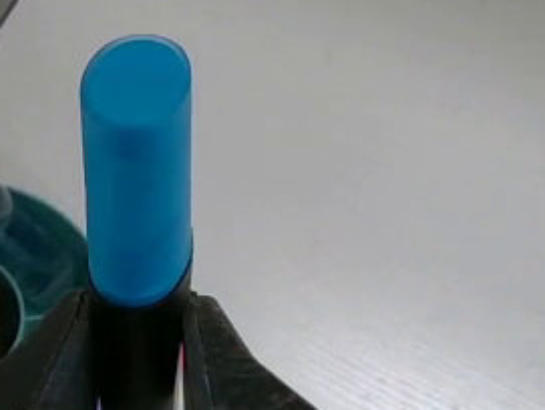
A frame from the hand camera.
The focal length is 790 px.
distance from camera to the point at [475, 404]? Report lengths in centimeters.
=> 49.3 cm
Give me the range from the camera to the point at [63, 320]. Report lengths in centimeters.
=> 12.0 cm
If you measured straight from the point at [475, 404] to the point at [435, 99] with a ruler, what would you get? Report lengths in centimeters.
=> 20.9 cm
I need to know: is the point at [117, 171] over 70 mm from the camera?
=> yes
